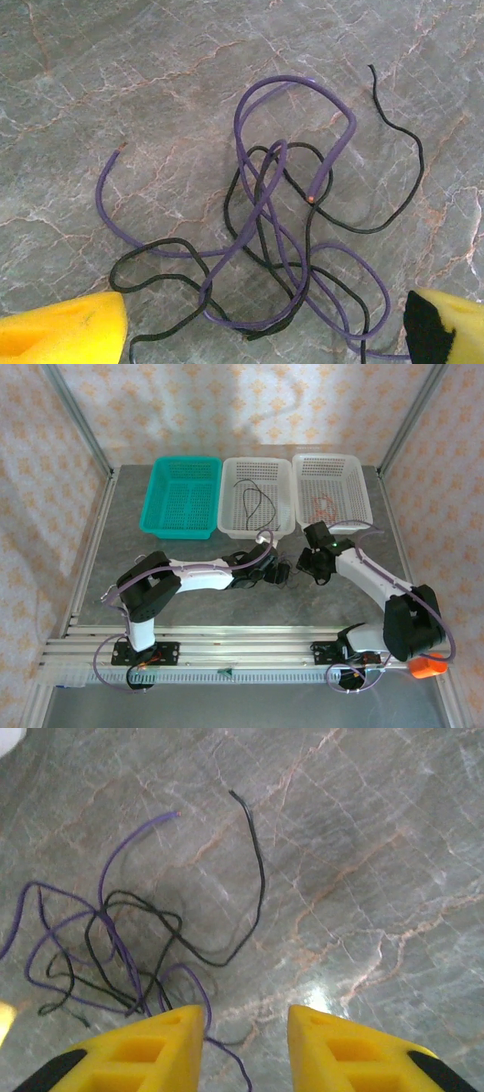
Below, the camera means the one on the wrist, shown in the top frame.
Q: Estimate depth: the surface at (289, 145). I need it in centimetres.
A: 16.0 centimetres.
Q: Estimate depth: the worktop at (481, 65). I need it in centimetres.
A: 21.0 centimetres.
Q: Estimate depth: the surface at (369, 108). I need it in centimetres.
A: 17.8 centimetres.
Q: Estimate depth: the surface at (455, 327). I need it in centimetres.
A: 6.9 centimetres.
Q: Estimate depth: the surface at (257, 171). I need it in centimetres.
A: 15.3 centimetres.
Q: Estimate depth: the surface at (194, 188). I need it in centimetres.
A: 14.4 centimetres.
